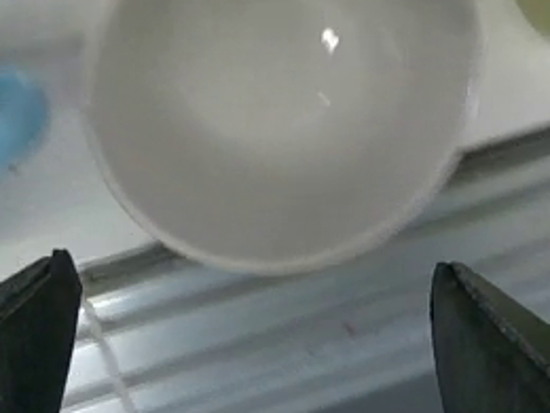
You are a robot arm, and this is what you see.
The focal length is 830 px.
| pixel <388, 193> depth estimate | 27.0 cm. |
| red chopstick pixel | No red chopstick in this image. |
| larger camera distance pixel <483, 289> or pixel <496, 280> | Pixel <496, 280>. |
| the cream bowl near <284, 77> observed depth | 30.0 cm. |
